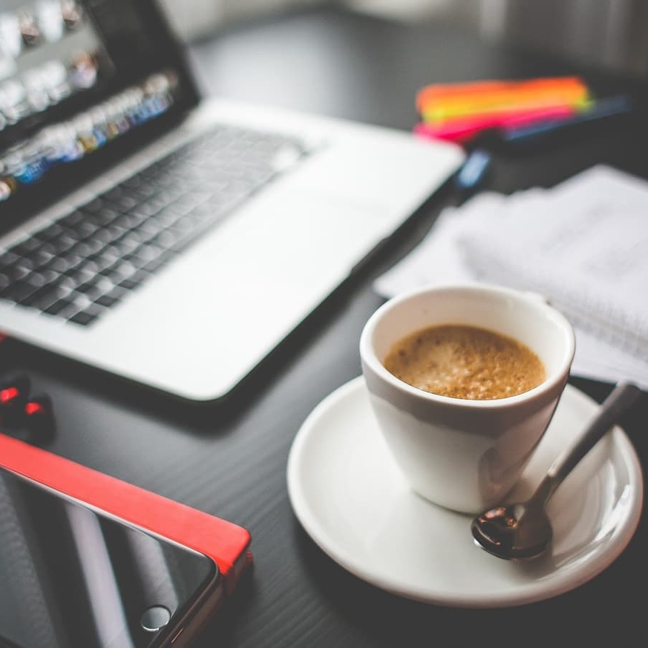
Q: Which one is more in the foreground, point x=218, y=455 or the pink highlighter @ x=491, y=121?
a: point x=218, y=455
b: the pink highlighter @ x=491, y=121
A: a
Q: Could you work out the distance between the metal spoon @ x=532, y=515 and the pink highlighter @ x=491, y=121?
a: 41 centimeters
b: 19 centimeters
A: a
Q: closest to cam between the laptop keyboard and the white saucer?
a: the laptop keyboard
b: the white saucer
A: b
Q: Would you say point x=340, y=409 is behind point x=511, y=420, depth-wise, from the camera's view?
a: Yes
b: No
A: a
Q: Say the depth of the metal spoon.
a: 37 centimeters
b: 19 centimeters
A: a
Q: I want to know how far the white coffee cup is from the camera.
a: 72 centimeters
b: 34 centimeters
A: b
Q: Give me the range from the camera to point x=230, y=209.
a: 127 centimeters
b: 59 centimeters
A: b
